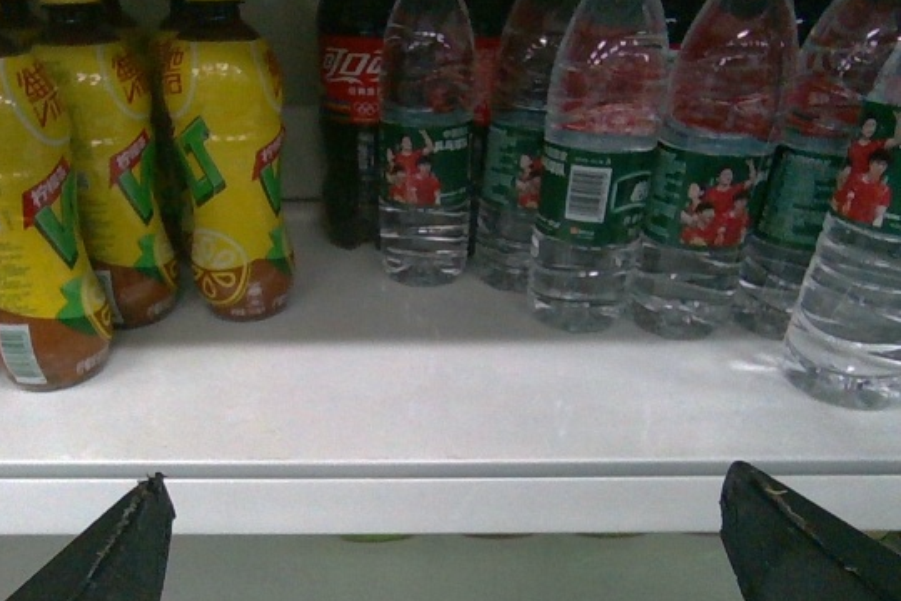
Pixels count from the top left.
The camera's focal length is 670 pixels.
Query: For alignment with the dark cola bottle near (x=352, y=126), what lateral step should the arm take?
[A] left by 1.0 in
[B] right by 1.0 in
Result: A
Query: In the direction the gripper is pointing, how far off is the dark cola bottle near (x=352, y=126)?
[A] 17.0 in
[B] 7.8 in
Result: A
